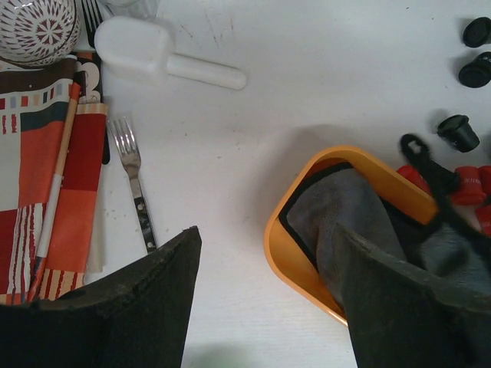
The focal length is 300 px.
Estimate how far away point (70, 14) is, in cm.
34.6
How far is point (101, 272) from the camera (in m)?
0.356
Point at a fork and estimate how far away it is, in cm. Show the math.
Position in the image: (118, 126)
Endpoints: (117, 117), (156, 243)
Apparent size = sqrt((156 - 117)^2 + (243 - 117)^2) = 132 px
True size ≈ 16.5 cm
Distance = focal length * true size / apparent size = 300 * 16.5 / 132 = 37.5 cm
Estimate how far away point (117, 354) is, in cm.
6.9
